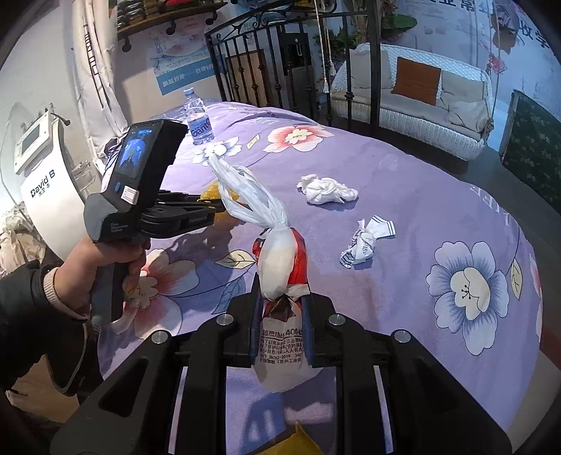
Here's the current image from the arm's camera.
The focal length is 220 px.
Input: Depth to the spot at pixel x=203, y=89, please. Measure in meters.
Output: 1.287 m
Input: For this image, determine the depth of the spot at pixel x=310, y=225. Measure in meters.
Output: 0.290 m
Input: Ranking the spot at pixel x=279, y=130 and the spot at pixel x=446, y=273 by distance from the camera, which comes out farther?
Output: the spot at pixel x=279, y=130
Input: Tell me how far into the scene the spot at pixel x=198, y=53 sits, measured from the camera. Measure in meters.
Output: 1.087 m
